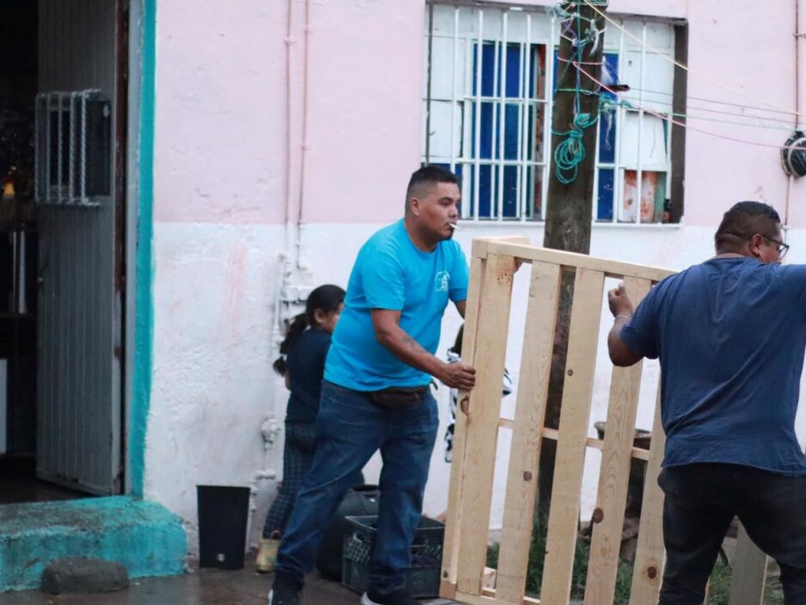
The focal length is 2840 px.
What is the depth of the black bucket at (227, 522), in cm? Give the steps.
Edge pixels: (224, 485), (221, 569)
Actual size ≈ 39.0 cm
Size in the image = √((224 − 221)² + (569 − 485)²) = 84 px
Distance = focal length × actual size / size in the image = 2840 × 39.0 / 84 = 1318.6 cm
